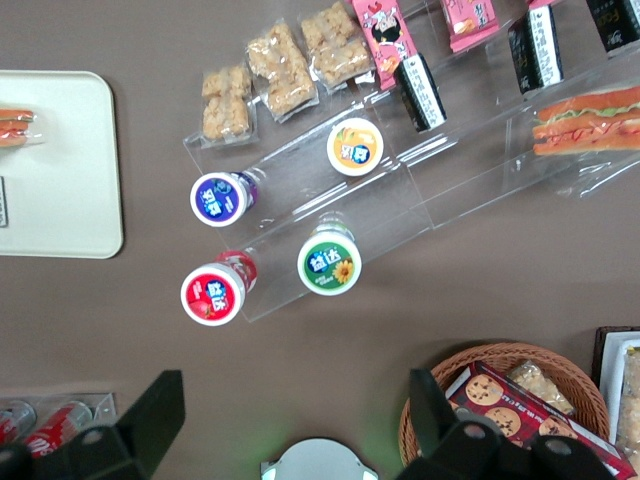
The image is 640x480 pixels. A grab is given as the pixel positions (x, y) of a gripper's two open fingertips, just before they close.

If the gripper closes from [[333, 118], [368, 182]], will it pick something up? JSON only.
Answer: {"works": true}

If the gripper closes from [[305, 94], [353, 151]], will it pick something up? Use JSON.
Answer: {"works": false, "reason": "finger_hits_object"}

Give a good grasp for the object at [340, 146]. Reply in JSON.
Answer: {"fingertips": [[323, 129], [384, 168]]}

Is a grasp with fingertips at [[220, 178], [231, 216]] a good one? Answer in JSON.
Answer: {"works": false, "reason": "too_narrow"}

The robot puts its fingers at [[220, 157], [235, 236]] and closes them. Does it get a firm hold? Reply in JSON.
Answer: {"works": true}

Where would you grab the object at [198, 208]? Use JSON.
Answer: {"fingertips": [[215, 163], [236, 230]]}

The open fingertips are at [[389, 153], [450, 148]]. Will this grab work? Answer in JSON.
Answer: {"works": false, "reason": "misses"}

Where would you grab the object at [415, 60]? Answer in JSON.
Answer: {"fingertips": [[395, 108], [439, 87]]}

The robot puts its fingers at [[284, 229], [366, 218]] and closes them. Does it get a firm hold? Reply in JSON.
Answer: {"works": false, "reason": "slips"}

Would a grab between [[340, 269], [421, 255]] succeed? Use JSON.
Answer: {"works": false, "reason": "finger_hits_object"}

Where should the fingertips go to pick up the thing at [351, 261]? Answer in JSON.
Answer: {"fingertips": [[290, 250], [369, 262]]}

